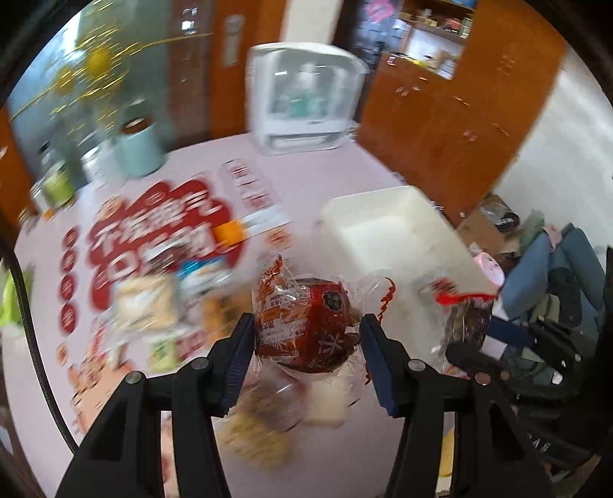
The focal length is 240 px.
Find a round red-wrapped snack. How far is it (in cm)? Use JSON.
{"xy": [303, 318], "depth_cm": 9.1}
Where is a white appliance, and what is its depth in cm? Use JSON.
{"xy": [303, 89], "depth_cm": 46.0}
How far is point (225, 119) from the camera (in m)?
0.572
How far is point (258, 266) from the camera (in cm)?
37.9
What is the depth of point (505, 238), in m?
1.239
